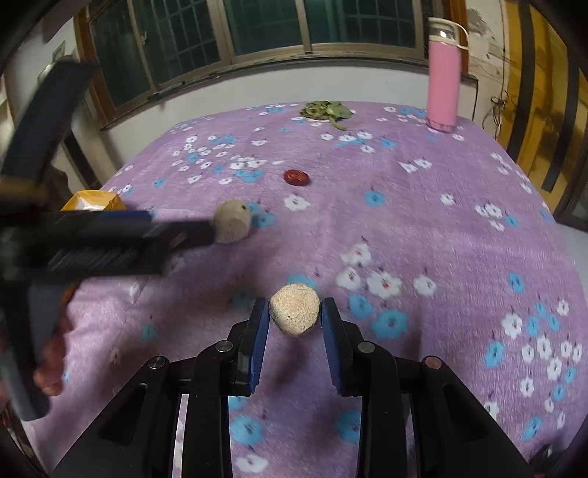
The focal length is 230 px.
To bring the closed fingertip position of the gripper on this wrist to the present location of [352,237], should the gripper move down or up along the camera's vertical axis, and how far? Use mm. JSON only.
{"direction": "up", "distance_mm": 43}

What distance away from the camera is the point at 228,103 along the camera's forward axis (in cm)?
109.1

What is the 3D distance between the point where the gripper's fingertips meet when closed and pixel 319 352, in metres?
0.036

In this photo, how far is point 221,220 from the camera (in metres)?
0.186

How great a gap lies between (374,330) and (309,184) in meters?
0.172

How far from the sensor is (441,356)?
0.112 metres

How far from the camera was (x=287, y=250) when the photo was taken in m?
0.191

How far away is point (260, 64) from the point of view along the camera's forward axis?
895mm

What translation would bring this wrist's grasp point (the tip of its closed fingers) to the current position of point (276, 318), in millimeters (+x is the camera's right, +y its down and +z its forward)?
(-10, 3, -12)

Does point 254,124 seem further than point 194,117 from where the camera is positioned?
No

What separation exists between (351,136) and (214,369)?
0.363 metres

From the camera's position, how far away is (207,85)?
1004 mm

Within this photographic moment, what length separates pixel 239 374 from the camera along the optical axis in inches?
2.66

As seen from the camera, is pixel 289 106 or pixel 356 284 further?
pixel 289 106

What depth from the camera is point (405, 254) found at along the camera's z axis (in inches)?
6.71

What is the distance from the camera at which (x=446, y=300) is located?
0.450 ft

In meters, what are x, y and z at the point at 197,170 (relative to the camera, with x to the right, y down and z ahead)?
(-0.151, -0.119, 0.325)

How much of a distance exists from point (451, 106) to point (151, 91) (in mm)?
1766

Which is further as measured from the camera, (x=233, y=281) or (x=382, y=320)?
(x=233, y=281)

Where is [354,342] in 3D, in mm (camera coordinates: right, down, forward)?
(25, 38, 81)

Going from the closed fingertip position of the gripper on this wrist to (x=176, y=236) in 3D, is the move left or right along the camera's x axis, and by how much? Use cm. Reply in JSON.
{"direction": "left", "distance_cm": 5.2}

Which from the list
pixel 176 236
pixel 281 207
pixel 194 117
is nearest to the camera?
pixel 176 236

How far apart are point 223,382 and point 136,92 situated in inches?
79.15

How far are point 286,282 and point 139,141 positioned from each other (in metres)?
1.905

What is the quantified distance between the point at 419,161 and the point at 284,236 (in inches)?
8.62

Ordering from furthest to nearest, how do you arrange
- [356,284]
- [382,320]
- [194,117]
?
[194,117], [356,284], [382,320]

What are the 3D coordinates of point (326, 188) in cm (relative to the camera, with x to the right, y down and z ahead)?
(3.7, -6.2, 24.0)
